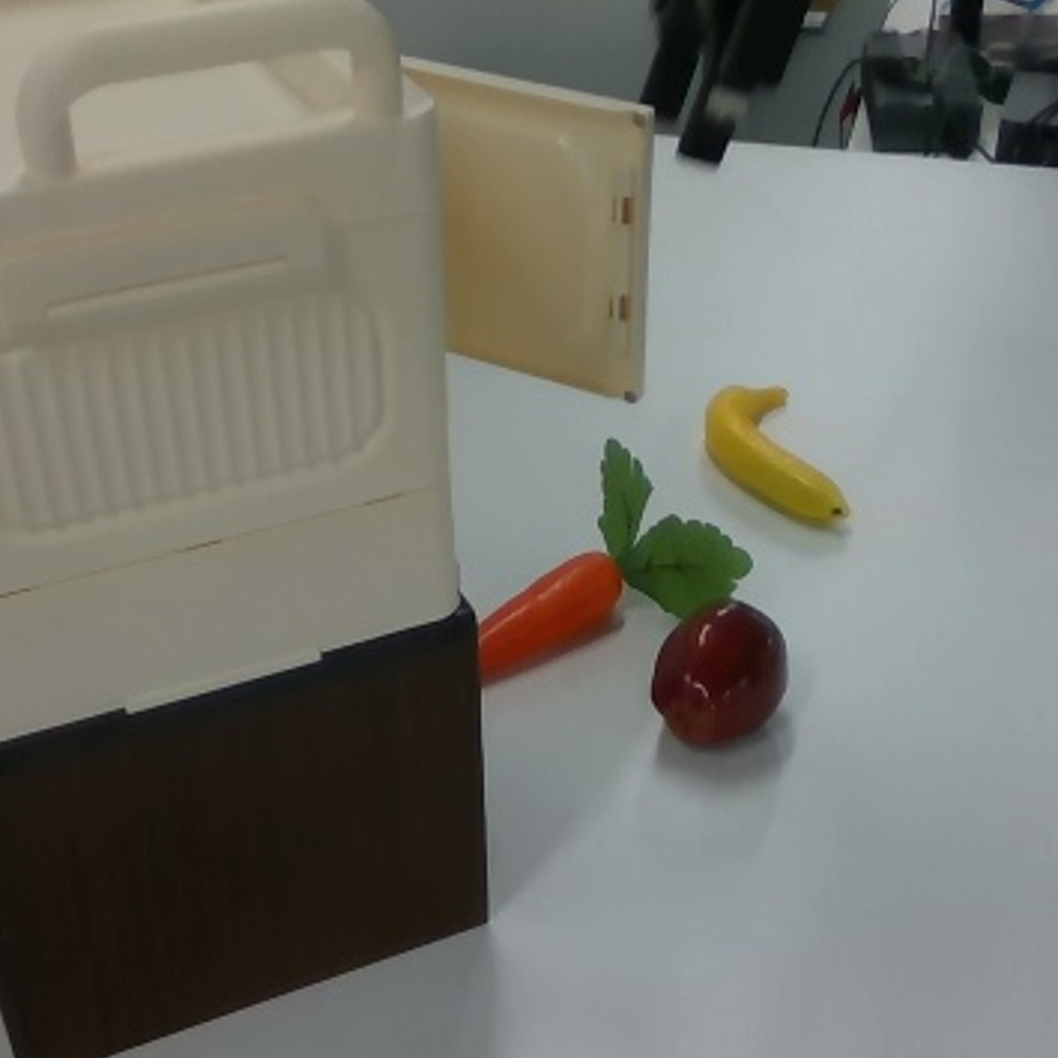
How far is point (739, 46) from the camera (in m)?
0.815
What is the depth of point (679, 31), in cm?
91.7
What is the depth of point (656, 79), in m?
0.926
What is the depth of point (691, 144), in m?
0.861
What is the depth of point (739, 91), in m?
0.843
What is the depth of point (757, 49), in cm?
84.5
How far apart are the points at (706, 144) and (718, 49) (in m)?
0.043
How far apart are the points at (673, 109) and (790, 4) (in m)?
0.132
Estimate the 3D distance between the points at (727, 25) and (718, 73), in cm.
2.2
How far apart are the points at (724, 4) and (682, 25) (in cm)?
8.0
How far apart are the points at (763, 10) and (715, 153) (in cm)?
7.3
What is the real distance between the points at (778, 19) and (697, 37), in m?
0.114
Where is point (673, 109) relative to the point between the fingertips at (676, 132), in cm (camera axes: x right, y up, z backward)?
0.2, 2.1, -3.3
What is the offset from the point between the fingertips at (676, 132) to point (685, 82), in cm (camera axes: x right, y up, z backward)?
0.7, 3.3, -2.7
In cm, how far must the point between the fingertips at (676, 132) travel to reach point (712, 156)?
4.5
